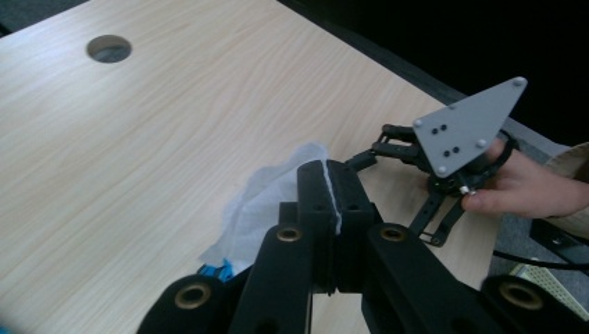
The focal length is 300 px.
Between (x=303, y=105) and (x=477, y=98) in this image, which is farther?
(x=303, y=105)

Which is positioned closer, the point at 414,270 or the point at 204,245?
the point at 414,270

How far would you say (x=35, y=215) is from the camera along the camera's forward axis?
261 mm

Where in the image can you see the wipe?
[268, 209]

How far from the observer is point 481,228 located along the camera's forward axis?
1.178ft

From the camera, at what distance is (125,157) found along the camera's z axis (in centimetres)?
30.4

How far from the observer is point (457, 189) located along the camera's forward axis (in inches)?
11.41

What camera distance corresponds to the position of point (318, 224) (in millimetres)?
80

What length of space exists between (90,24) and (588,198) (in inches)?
22.49

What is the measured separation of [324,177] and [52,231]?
0.28m

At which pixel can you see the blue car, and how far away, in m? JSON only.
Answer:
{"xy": [211, 267], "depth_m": 0.256}

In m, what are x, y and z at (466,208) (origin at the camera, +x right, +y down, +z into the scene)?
(0.148, 0.036, 0.256)

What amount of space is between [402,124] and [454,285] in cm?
38.9

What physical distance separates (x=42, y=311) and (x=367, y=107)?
1.308 feet

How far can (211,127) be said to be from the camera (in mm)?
344

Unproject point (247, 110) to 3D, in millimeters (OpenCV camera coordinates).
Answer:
(-55, -68, 367)

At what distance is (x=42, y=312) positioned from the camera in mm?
231

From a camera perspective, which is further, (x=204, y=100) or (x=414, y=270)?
(x=204, y=100)

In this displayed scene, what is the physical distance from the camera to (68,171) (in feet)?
0.94
